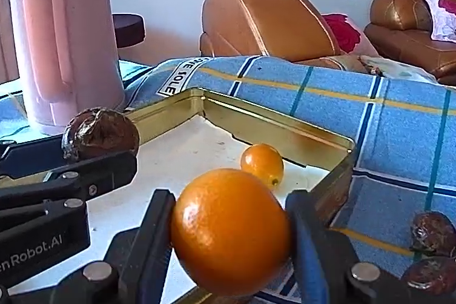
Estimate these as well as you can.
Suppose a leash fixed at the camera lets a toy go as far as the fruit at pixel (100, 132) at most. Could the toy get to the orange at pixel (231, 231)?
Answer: Yes
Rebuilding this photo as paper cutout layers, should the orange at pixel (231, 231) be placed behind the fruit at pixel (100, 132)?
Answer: No
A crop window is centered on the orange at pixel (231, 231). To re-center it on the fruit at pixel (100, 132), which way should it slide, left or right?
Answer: Left
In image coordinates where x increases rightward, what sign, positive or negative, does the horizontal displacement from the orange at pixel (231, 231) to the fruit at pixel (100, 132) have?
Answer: Negative
